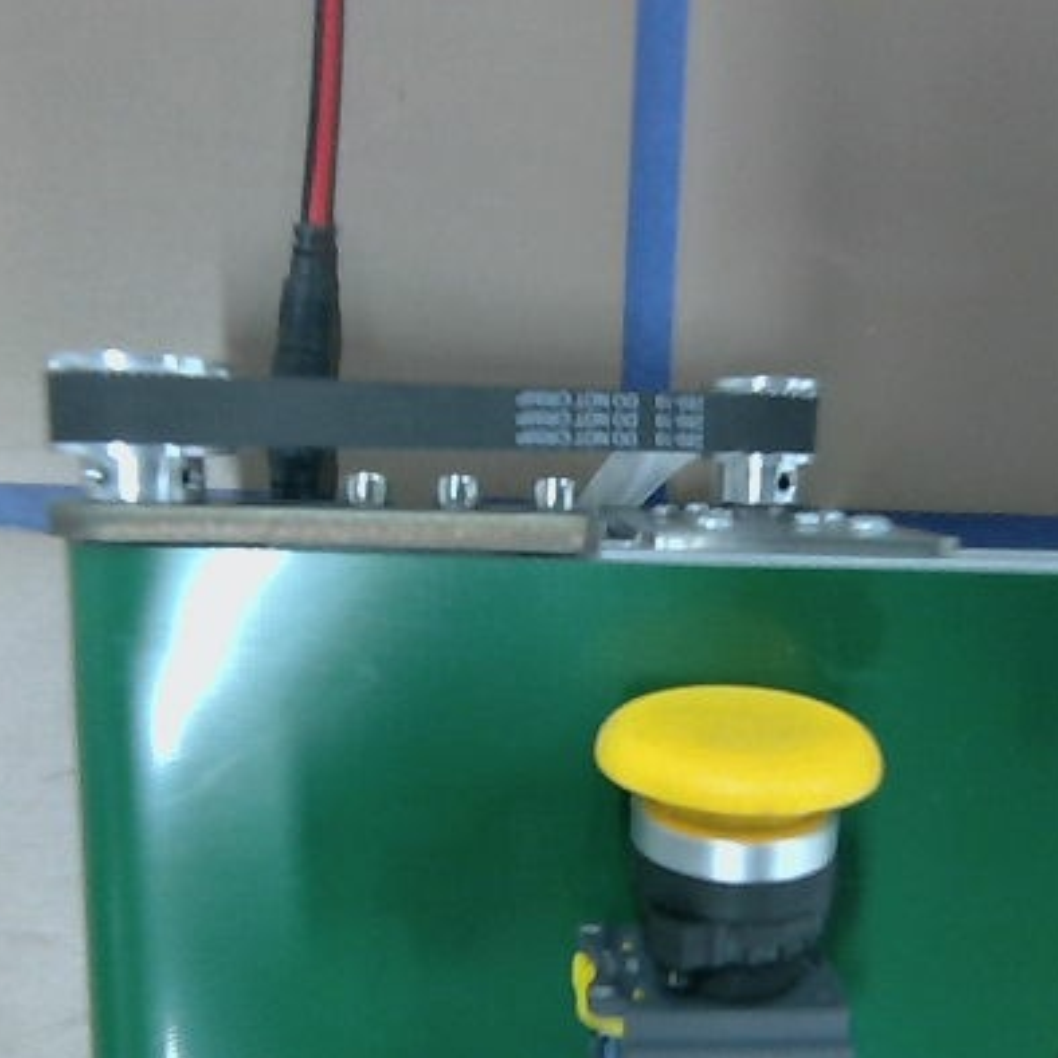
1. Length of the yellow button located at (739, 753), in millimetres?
I make the yellow button located at (739, 753) about 41 mm.
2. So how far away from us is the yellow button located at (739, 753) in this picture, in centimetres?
Somewhere near 17.6 cm.
